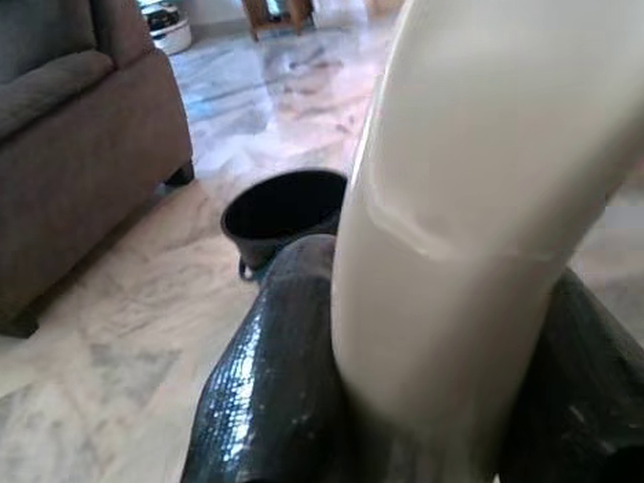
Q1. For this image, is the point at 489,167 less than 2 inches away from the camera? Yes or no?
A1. No

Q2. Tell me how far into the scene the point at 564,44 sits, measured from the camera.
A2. 3.0 inches

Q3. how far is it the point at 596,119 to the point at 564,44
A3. 0.4 inches

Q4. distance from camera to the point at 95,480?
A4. 42.0 inches

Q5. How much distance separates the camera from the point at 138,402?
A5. 47.4 inches

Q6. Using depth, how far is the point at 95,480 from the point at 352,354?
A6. 46.4 inches

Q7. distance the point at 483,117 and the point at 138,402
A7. 49.3 inches

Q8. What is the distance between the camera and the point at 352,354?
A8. 2.6 inches

